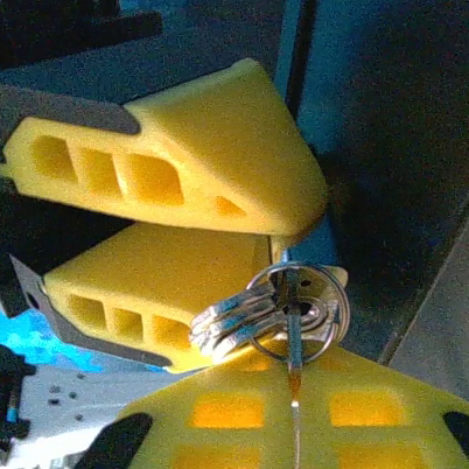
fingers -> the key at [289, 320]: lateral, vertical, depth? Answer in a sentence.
That's 0.1 centimeters left, 1.5 centimeters up and 0.4 centimeters back.
